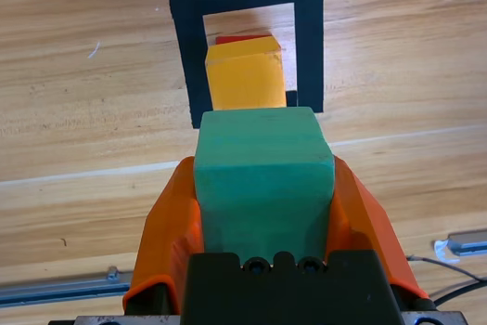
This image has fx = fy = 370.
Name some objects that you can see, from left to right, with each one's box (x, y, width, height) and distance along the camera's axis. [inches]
yellow block: [206, 36, 80, 74], 7.4 in
red block: [215, 34, 56, 11], 10.0 in

